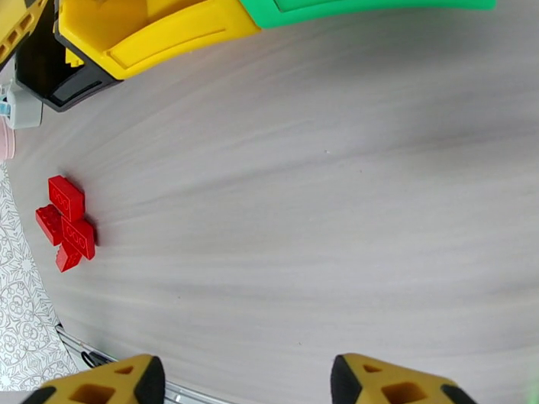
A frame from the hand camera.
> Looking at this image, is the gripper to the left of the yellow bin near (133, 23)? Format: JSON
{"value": false}
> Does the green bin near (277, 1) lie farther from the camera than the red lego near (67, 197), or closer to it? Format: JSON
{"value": "closer"}
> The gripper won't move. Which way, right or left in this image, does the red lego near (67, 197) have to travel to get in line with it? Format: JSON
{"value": "right"}
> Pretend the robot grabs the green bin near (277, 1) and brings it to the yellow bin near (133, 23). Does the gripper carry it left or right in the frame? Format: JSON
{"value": "left"}
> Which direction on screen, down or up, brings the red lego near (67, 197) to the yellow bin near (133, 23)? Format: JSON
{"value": "up"}
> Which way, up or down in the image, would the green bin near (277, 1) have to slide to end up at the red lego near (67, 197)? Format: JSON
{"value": "down"}
